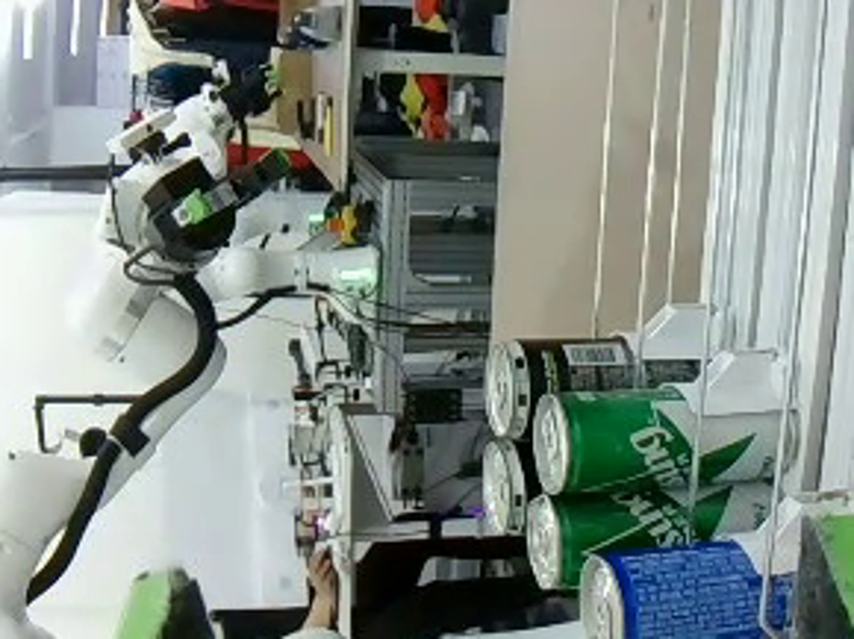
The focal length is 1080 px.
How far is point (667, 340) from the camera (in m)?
0.621
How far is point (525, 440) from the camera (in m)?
0.596
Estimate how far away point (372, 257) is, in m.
2.589
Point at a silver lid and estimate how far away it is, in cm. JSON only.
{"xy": [599, 599], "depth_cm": 47.6}
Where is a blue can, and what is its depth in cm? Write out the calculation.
Location: (678, 602)
Edge pixels: (581, 614), (762, 591)
Span in the image = √((762 − 581)² + (614 − 591)²) = 182 px
Real span ≈ 8.5 cm
Distance from the camera = focal length × real span ÷ span in the image = 1080 × 8.5 ÷ 182 = 50.4 cm
